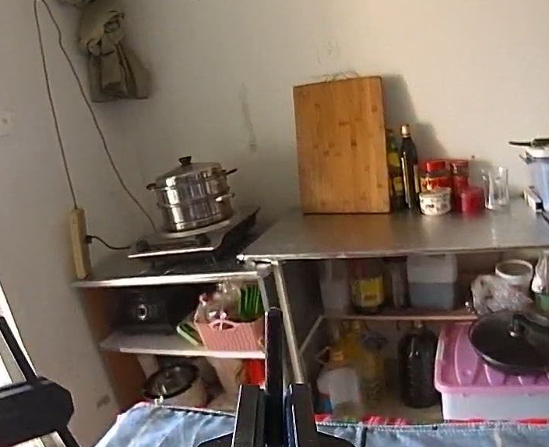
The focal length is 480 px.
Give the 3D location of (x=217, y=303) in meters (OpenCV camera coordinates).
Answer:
(-0.174, 0.244, 1.450)

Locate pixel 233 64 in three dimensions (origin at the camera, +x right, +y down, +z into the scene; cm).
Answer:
(-14.6, -57.6, 166.6)

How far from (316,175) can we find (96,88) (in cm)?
89.0

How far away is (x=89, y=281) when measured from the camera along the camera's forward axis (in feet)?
4.95

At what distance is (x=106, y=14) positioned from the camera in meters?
1.63

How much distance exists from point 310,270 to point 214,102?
0.71 meters

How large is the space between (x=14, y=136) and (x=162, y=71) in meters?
0.64

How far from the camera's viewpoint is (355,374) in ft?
5.06

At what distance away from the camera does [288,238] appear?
140.7 cm

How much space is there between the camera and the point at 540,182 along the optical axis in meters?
1.24

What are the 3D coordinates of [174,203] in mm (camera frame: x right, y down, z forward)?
(-317, -67, 1501)

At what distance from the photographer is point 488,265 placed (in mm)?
1488

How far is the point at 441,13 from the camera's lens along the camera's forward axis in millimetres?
1370

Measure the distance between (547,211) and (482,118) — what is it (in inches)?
14.72

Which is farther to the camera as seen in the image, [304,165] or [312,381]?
[304,165]

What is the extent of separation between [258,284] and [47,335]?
0.72 m

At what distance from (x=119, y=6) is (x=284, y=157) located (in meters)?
0.92

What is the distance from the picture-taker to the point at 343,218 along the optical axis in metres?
1.54

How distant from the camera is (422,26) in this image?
1.40m

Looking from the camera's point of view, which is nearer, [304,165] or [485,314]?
[485,314]

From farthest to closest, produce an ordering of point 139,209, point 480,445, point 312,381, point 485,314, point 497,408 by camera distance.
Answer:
point 139,209 > point 312,381 > point 485,314 > point 497,408 > point 480,445

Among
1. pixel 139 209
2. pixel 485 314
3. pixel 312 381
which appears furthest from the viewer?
pixel 139 209
